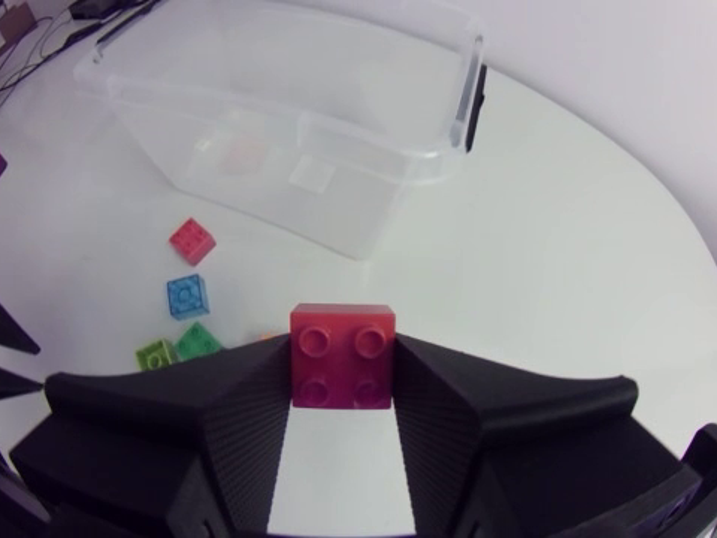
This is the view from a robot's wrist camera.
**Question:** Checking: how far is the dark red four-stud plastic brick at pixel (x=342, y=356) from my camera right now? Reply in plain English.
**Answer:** It's roughly 3.7 in from the lens.

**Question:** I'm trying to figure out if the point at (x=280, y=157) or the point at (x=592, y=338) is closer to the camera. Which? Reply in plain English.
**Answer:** The point at (x=280, y=157) is in front.

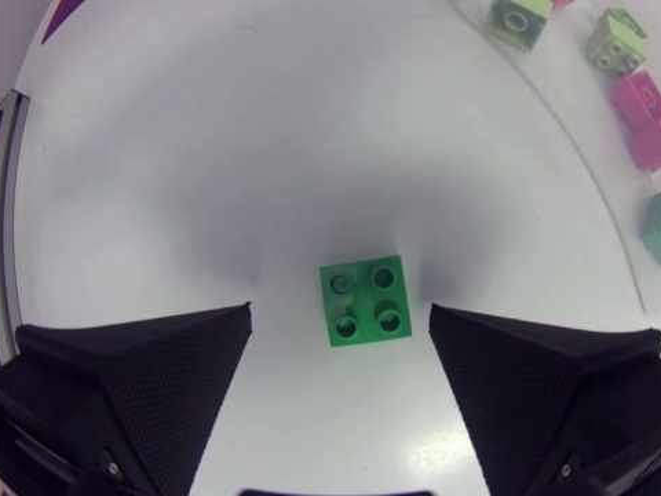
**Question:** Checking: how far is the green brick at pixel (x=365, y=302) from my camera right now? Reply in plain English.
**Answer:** It's roughly 4.6 in from the lens.

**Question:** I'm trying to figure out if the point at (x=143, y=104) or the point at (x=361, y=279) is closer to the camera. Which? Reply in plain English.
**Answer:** The point at (x=361, y=279) is in front.

